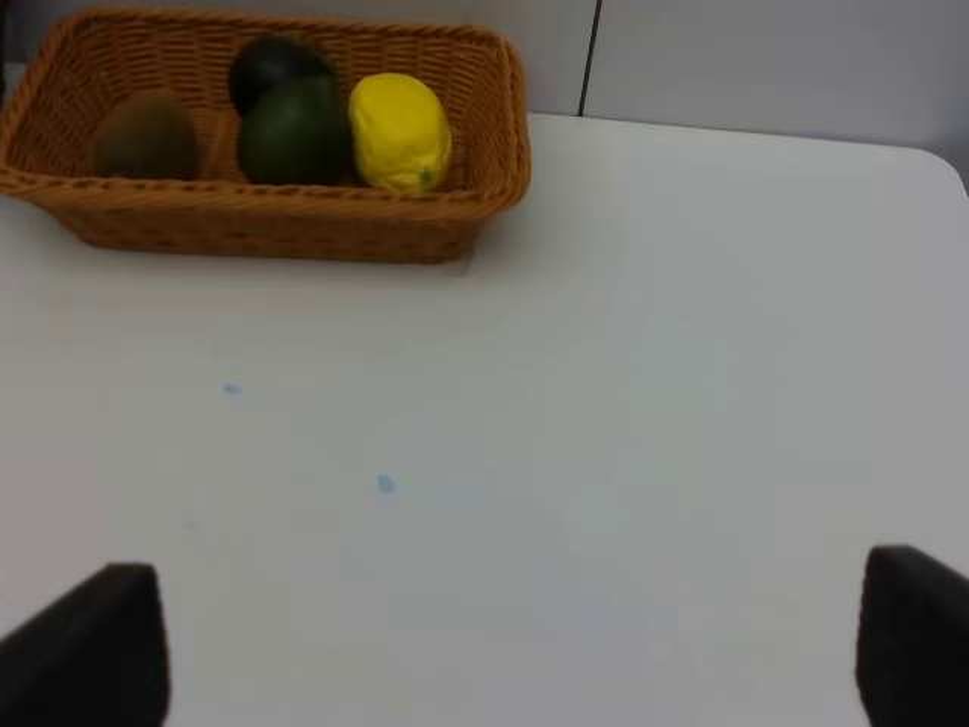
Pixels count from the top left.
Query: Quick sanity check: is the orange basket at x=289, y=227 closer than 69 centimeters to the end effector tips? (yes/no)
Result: yes
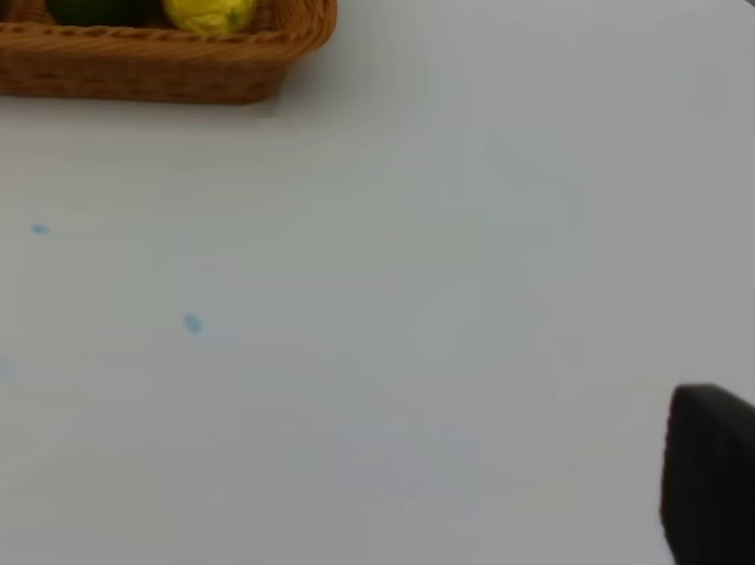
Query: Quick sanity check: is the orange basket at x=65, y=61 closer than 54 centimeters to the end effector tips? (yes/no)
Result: yes
